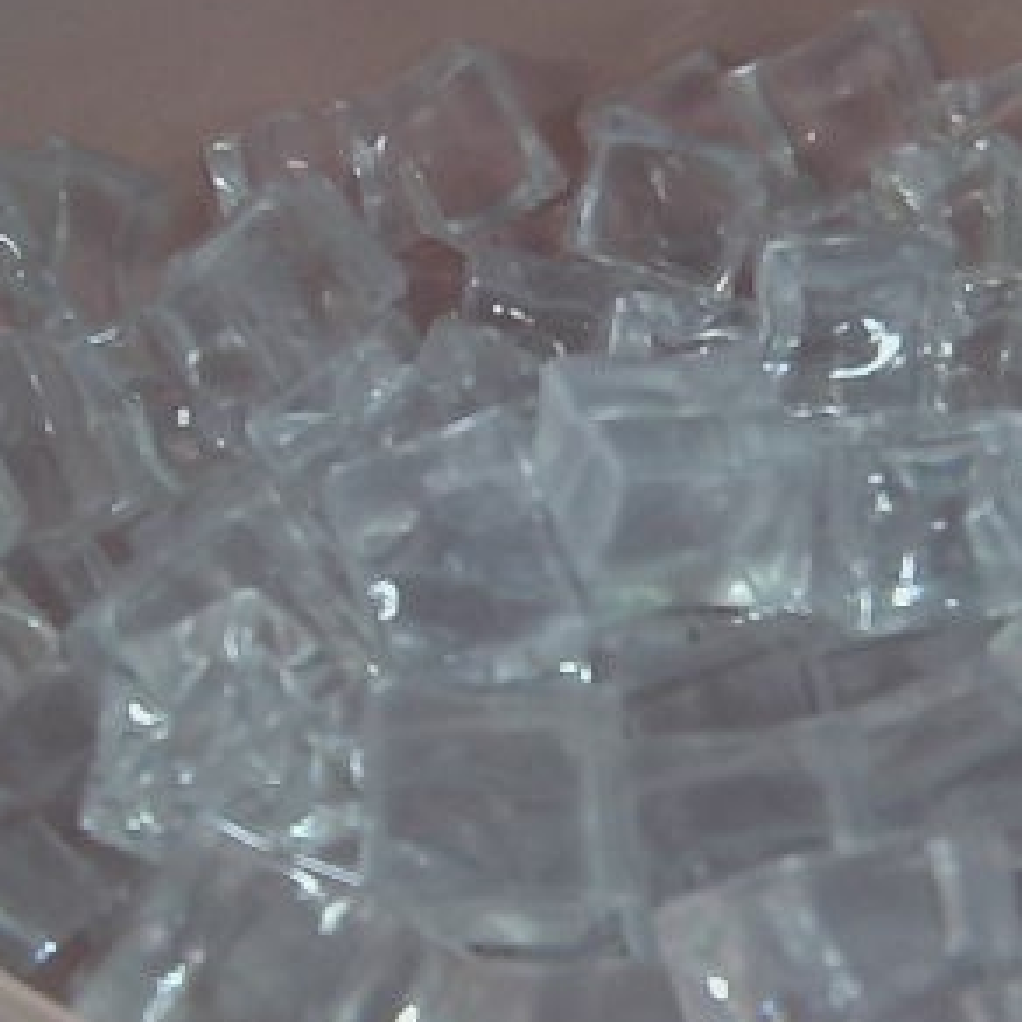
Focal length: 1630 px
narrower than 1 cm, the ice at pixel (495, 789)? Answer yes or no. -> No
What is the depth value of the ice at pixel (495, 789)? -> Approx. 14.7 cm
